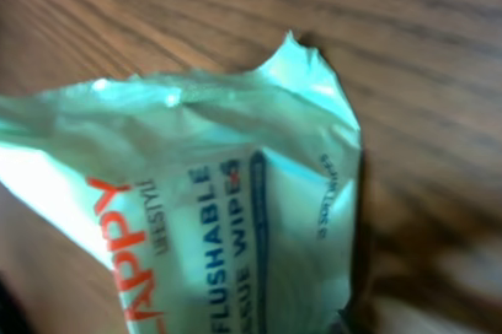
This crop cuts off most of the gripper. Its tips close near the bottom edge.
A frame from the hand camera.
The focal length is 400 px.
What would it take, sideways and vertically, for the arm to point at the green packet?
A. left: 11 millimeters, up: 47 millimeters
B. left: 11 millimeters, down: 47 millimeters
A
